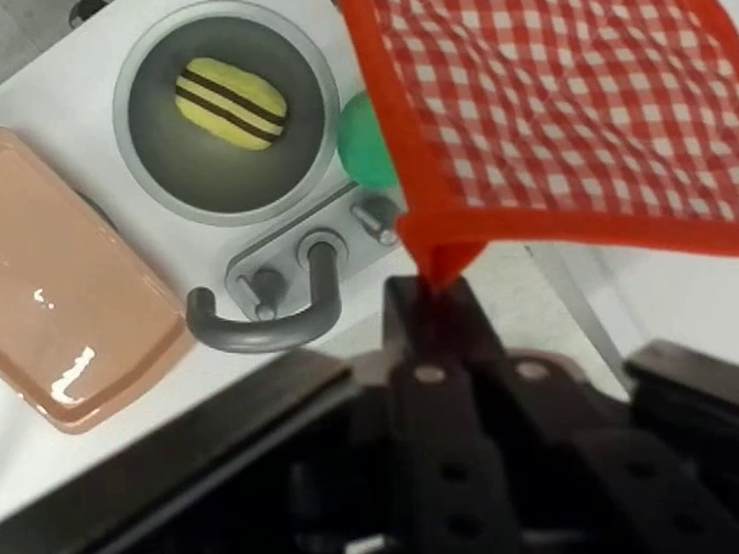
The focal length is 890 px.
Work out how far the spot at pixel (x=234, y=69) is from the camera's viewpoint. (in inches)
24.9 inches
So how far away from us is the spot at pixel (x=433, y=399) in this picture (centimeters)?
12.2 centimeters
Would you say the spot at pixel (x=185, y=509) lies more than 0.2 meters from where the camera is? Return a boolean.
false
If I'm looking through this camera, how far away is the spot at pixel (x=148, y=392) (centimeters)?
69.2 centimeters
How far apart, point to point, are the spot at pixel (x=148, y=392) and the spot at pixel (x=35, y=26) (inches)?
21.5 inches
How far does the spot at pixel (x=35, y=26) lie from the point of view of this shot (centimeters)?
100.9 centimeters
